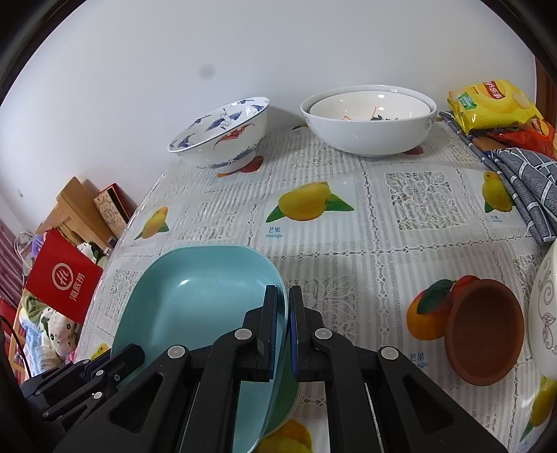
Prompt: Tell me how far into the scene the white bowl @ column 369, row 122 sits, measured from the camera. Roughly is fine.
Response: Somewhere near 18 cm.

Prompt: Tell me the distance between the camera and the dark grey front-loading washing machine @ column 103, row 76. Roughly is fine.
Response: I'd need a view that shows the dark grey front-loading washing machine, and this one doesn't.

